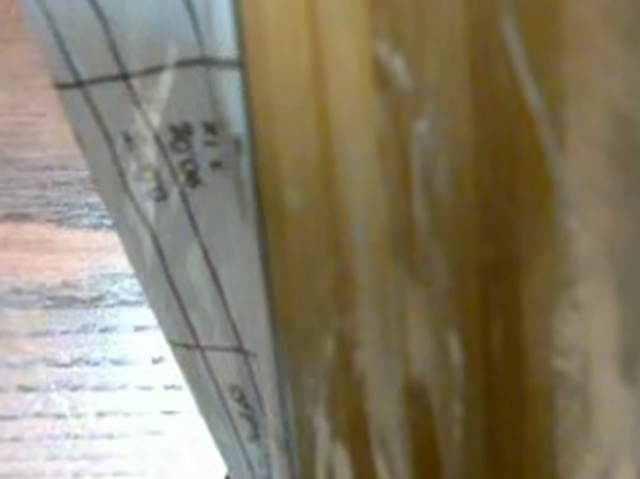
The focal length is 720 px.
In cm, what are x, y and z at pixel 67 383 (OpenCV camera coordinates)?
(-4.0, 2.3, 12.6)

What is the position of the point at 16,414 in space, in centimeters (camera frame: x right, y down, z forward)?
(-4.9, 2.9, 13.1)

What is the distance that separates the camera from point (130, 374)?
0.122 m

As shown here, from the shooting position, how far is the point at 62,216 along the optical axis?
0.112m

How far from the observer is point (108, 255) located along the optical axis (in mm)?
114

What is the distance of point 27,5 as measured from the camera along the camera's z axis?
0.318 ft

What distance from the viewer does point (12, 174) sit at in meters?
0.111

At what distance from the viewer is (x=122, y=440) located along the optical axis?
129 mm

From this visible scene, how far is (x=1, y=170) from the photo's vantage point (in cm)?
11.2

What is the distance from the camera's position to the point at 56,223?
0.113m

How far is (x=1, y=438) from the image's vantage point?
0.135m
